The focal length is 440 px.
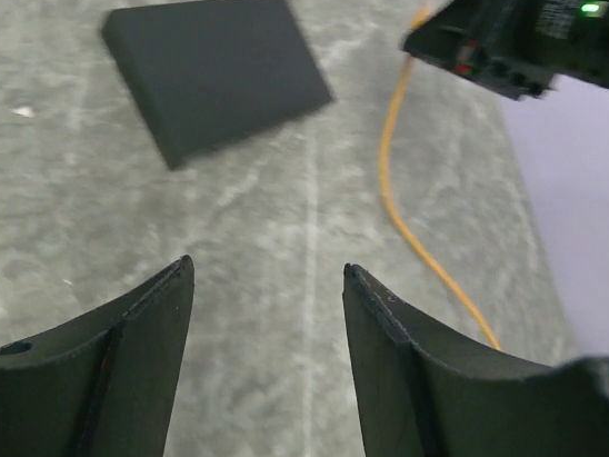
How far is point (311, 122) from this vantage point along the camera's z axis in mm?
377

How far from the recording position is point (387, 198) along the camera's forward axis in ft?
1.379

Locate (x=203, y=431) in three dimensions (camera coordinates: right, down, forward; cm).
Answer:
(-6.1, 12.3, 26.2)

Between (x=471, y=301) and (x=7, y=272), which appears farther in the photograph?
(x=471, y=301)

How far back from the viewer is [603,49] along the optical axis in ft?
0.688

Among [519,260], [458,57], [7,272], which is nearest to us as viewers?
[7,272]

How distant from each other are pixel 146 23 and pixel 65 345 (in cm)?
24.8

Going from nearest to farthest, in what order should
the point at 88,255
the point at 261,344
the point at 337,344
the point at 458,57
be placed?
the point at 88,255, the point at 458,57, the point at 261,344, the point at 337,344

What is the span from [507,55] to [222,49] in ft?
0.598

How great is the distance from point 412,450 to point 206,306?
0.735 ft

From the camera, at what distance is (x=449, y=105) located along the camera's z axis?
540 mm

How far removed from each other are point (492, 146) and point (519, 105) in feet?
0.314

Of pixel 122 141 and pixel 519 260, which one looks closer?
pixel 122 141

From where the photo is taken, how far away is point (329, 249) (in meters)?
0.360

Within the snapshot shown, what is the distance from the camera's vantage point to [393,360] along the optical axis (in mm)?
83

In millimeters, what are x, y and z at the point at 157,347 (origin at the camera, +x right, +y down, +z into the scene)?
(-37, 30, 108)

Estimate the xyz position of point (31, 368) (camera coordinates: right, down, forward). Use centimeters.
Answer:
(-3.7, 1.9, 5.7)

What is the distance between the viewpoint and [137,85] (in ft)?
0.860

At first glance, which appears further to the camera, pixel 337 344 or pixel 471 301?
pixel 471 301

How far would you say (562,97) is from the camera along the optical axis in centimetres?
59.0

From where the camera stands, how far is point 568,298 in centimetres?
63.5

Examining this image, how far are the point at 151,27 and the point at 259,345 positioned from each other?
0.220 m

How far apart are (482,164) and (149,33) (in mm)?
441
